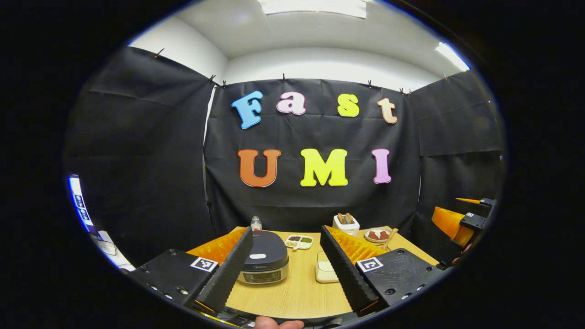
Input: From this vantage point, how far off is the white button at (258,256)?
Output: 13.7 inches
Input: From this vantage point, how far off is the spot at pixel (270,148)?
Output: 40.8 inches
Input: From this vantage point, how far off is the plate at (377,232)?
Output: 28.0 inches
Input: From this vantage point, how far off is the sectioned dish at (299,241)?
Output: 28.7 inches
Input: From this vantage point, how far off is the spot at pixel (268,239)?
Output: 18.2 inches
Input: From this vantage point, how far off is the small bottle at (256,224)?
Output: 28.1 inches
